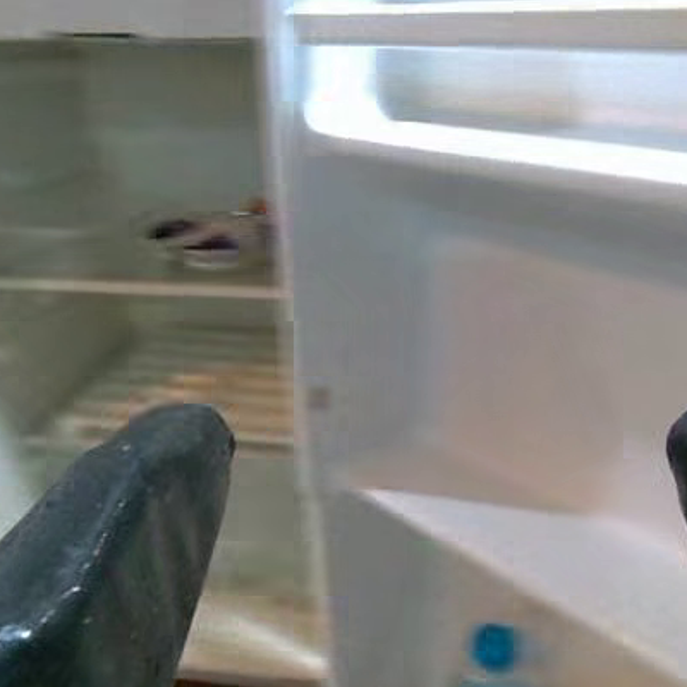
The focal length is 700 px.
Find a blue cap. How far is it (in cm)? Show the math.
Location: (493, 639)
Opposite edges: (495, 624), (495, 670)
Apparent span = 670 - 624 = 46 px
Physical span ≈ 3.0 cm
Distance = focal length · physical span / apparent span = 700 · 3.0 / 46 = 45.7 cm
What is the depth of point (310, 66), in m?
0.319
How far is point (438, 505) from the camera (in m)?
0.407
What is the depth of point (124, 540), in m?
0.066
